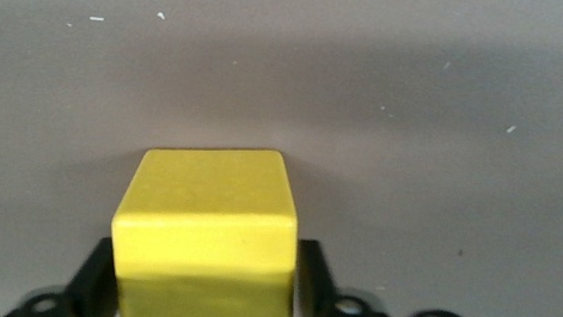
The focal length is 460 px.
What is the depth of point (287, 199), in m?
0.138
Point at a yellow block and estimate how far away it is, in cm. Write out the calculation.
Location: (206, 219)
Edges: (115, 257), (294, 257)
Span in the image = 294 - 115 = 179 px
Physical span ≈ 4.9 cm
Distance = focal length · physical span / span in the image = 460 · 4.9 / 179 = 12.6 cm
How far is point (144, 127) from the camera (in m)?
0.166
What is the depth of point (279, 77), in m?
0.162
